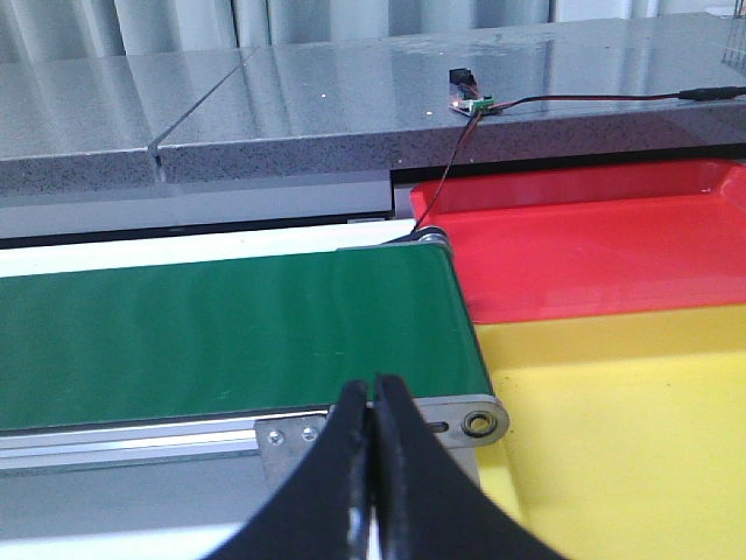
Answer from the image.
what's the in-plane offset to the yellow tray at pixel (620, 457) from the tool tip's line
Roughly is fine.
0.13 metres right and 0.13 metres down to line up with the yellow tray at pixel (620, 457).

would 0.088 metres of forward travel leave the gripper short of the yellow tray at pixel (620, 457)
Yes

